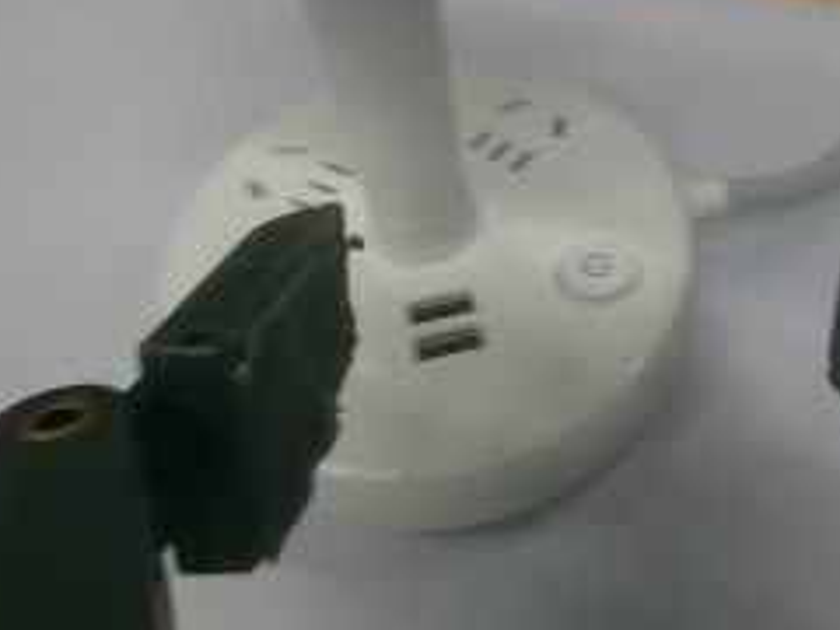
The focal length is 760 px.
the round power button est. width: 1.7 cm.
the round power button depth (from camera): 15.7 cm.
